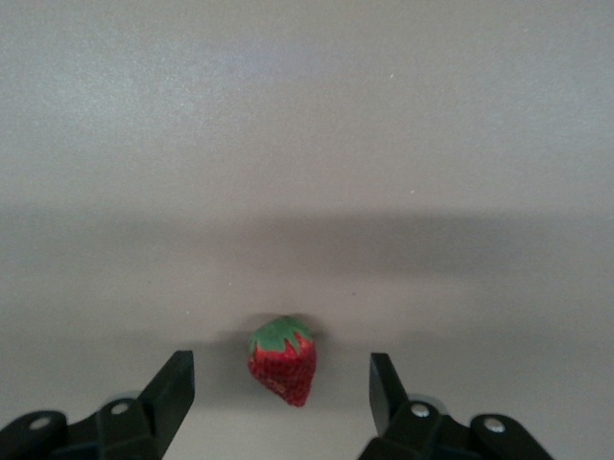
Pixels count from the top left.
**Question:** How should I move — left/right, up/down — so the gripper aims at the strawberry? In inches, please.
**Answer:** 0.0 to the left, then 0.3 up

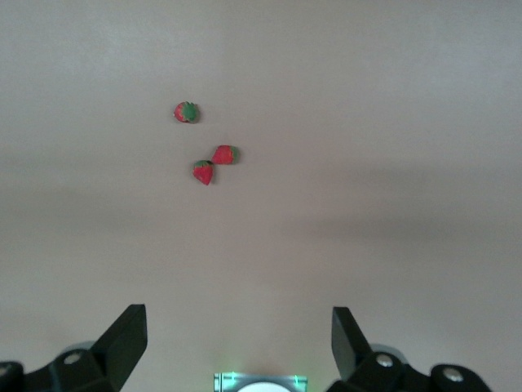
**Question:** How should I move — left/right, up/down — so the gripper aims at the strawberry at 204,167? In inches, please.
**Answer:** 3.1 to the left, then 2.6 up

